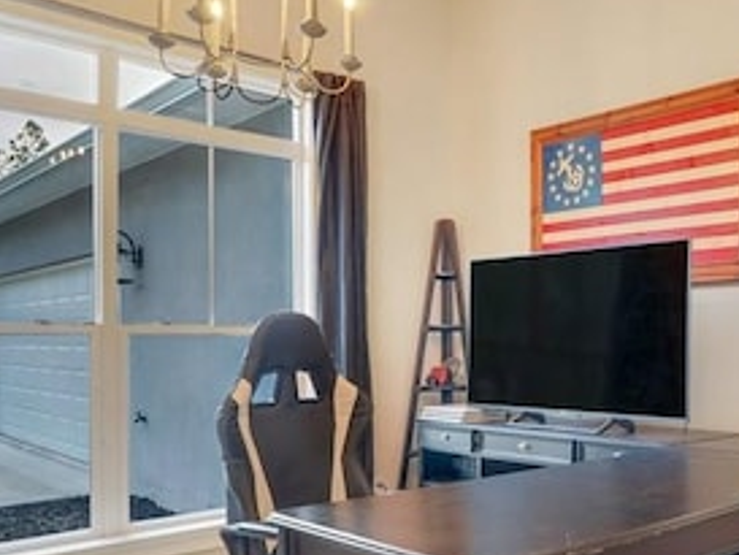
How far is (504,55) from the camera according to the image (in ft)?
14.3

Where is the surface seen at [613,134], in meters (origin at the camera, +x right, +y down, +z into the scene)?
(1.15, -0.67, 3.62)

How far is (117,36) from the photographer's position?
379 cm

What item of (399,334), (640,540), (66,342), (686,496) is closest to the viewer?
(640,540)

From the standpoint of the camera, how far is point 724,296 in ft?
10.1

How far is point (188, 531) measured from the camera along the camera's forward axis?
12.3 feet

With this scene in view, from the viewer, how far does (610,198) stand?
362 centimetres

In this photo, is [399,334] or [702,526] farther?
[399,334]

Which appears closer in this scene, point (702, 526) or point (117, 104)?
point (702, 526)

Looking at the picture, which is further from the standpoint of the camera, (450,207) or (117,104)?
(450,207)

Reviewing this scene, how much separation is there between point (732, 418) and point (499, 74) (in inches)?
90.6

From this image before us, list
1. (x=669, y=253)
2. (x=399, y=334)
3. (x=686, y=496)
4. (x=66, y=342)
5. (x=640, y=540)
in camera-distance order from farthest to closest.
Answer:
(x=399, y=334)
(x=66, y=342)
(x=669, y=253)
(x=686, y=496)
(x=640, y=540)

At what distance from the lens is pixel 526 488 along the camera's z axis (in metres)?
1.93

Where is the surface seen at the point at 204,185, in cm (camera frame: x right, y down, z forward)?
(-72, -41, 406)

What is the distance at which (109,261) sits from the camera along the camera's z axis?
376 cm

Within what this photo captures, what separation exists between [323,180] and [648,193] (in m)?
1.59

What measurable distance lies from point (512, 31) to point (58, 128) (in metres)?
2.21

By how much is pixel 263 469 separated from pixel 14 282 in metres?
1.61

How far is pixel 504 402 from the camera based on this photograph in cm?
346

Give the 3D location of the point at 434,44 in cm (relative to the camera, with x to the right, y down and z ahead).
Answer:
(41, -131, 468)

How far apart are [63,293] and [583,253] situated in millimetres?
2178

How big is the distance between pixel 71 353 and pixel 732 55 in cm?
304

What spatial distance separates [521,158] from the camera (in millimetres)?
4187
